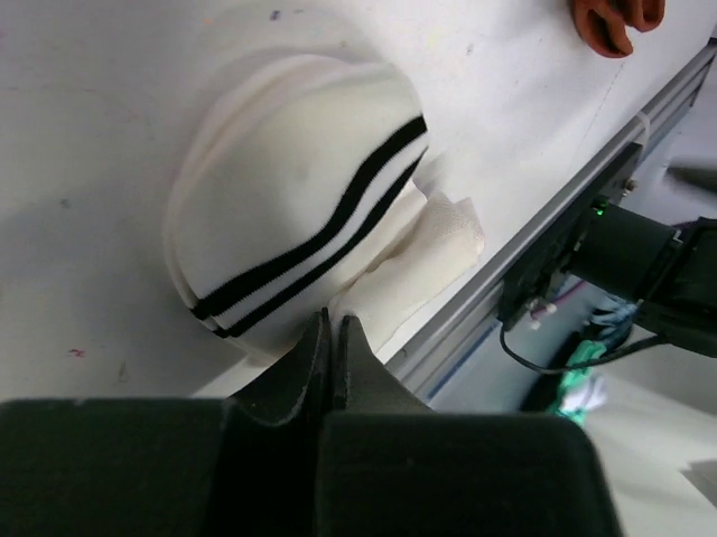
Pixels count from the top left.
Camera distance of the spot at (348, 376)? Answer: Roughly 9.1 centimeters.
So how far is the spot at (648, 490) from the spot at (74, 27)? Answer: I'd say 97.9 centimeters.
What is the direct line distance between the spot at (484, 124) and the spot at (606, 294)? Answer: 68.8 centimeters
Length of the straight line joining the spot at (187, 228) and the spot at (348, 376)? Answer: ~4.9 centimeters
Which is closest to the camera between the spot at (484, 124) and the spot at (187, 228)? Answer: The spot at (187, 228) is closer.
